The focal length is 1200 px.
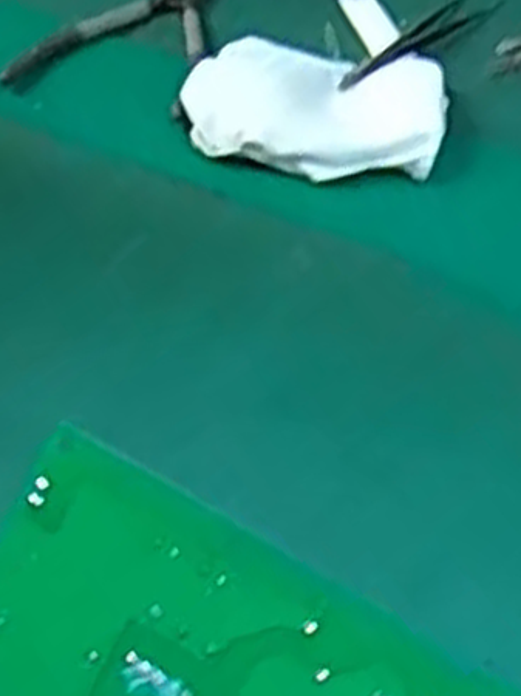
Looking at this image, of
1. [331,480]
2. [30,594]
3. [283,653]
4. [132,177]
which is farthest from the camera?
[132,177]

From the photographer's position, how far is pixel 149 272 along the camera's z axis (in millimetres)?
560

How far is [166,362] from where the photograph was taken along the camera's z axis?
0.526 metres

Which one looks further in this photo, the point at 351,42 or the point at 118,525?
the point at 351,42

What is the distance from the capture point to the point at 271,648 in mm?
257

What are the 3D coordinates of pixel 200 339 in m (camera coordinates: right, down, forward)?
(-0.027, -0.003, 0.532)

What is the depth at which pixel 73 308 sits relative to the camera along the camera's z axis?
0.550m

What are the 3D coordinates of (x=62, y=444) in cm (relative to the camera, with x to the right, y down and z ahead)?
(-4.8, 2.3, 28.6)

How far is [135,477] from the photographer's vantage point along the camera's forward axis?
27.9cm

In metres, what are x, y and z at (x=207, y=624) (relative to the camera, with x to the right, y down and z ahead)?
(-0.012, 0.062, 0.263)

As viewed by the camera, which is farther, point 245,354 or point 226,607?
point 245,354

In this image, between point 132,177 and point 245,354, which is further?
point 132,177

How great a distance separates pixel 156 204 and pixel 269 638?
14.23 inches

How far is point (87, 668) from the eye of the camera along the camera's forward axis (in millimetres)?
270

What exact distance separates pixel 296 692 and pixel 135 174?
391mm

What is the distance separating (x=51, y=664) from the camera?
27.4cm

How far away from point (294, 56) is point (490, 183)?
0.124 m

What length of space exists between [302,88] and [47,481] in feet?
1.221

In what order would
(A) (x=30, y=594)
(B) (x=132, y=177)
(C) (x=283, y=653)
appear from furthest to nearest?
(B) (x=132, y=177) → (A) (x=30, y=594) → (C) (x=283, y=653)

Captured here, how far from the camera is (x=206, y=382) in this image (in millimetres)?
516

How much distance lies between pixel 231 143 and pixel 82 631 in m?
0.364

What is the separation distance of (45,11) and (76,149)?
126 mm

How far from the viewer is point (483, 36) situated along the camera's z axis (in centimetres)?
68.1
